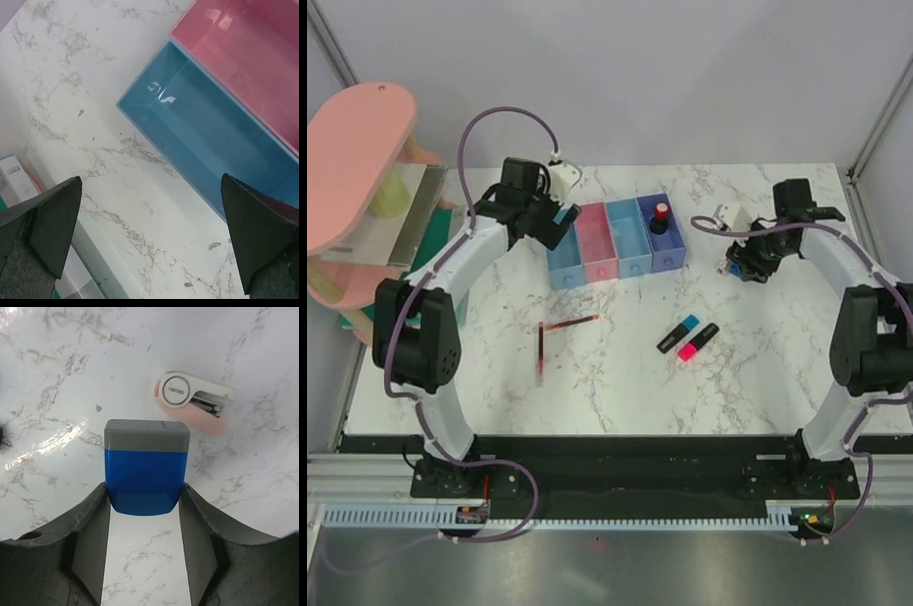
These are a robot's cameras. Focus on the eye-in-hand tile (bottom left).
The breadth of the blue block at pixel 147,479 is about 4.4 cm.
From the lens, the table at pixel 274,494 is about 25.4 cm away.
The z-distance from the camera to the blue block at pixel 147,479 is 13.3 cm.
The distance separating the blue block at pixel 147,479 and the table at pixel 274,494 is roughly 18.1 cm.
